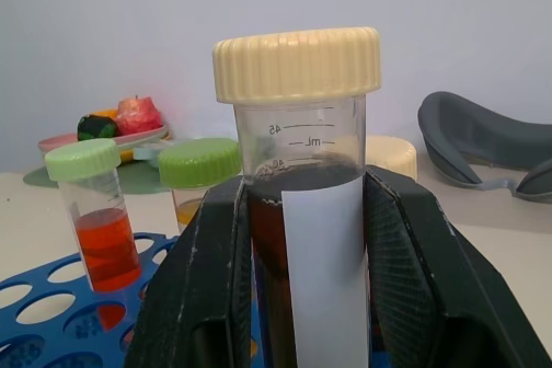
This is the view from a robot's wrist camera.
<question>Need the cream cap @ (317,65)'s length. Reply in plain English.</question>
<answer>3 centimetres end to end.</answer>
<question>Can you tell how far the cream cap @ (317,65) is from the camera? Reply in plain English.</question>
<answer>The depth is 8 centimetres.</answer>
